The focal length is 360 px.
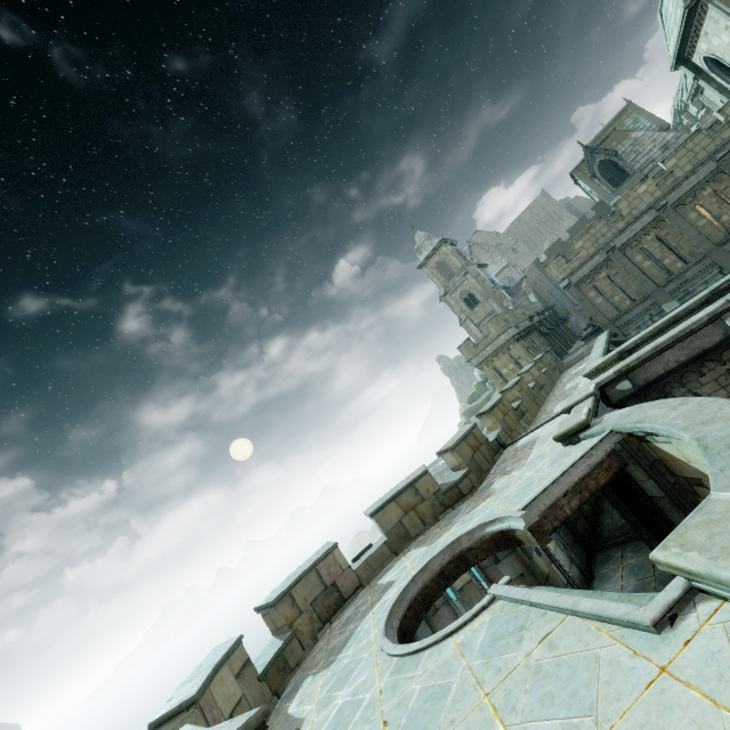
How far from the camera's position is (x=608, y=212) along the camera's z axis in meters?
40.2

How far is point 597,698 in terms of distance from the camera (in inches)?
113

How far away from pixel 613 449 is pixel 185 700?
861cm

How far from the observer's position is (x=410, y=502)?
1121 cm

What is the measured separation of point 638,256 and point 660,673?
26.9m

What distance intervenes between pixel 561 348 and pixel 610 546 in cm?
2344

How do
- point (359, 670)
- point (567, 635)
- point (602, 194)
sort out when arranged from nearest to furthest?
point (567, 635), point (359, 670), point (602, 194)

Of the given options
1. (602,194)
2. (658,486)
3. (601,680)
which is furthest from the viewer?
(602,194)

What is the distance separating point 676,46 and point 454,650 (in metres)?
31.3

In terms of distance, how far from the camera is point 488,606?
16.7ft

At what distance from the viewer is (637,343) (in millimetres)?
13727

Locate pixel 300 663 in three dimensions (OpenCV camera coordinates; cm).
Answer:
(-145, 669, 819)

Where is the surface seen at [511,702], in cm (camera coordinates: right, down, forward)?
(137, 315, 341)

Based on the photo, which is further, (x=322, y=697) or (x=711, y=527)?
(x=322, y=697)

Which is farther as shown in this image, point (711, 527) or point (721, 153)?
point (721, 153)

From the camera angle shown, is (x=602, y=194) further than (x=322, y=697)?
Yes

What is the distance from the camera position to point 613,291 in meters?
24.1

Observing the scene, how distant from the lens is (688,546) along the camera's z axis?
3027 millimetres

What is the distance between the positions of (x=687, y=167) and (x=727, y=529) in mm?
26835

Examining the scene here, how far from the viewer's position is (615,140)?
3762cm

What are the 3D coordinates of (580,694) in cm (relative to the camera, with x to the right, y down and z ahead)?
(178, 272, 302)

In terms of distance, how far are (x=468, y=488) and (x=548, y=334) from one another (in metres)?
26.5

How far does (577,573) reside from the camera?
37.7 feet
